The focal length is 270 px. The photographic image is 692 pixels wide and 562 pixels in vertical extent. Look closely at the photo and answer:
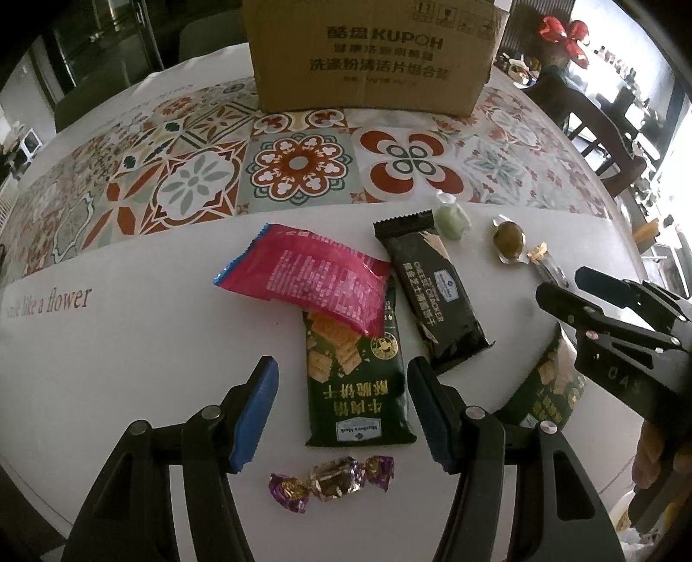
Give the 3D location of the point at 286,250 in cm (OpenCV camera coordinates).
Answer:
(-2.8, -2.2, 12.8)

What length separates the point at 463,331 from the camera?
0.130 metres

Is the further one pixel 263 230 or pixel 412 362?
pixel 263 230

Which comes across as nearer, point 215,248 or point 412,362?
point 412,362

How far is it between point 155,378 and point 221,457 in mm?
104

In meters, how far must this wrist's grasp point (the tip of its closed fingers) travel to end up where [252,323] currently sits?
0.053

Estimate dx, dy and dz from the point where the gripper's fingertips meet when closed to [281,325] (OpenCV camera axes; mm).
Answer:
(-33, -18, 8)

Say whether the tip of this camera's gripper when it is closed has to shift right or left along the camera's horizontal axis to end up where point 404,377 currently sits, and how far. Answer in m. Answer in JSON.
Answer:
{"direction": "right", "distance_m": 0.029}

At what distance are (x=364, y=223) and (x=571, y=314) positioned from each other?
14.0 centimetres

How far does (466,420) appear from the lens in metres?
0.067

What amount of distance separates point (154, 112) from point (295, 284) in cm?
39.7

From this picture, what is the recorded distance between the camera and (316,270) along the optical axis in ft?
0.402

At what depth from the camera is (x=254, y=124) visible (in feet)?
0.695

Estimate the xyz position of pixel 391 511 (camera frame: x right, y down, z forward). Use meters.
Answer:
(0.025, 0.111, 0.101)

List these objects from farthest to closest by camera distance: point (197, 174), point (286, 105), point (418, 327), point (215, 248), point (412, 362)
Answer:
point (286, 105)
point (197, 174)
point (215, 248)
point (418, 327)
point (412, 362)

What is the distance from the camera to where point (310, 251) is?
0.128 m

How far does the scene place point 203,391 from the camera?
12.3 cm

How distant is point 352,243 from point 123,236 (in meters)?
0.190

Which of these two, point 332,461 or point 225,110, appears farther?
point 225,110

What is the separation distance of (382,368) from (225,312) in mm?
91

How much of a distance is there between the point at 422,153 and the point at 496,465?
0.733ft

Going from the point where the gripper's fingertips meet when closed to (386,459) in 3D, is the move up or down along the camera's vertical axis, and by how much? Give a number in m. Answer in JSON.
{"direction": "down", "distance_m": 0.041}

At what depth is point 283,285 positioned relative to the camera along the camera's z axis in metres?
0.117

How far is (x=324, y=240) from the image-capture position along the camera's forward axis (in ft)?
0.442

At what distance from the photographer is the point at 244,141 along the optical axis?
201 millimetres

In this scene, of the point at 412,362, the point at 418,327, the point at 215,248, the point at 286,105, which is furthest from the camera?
the point at 286,105

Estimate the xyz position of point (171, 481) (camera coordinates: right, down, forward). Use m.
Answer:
(-0.098, 0.107, 0.099)
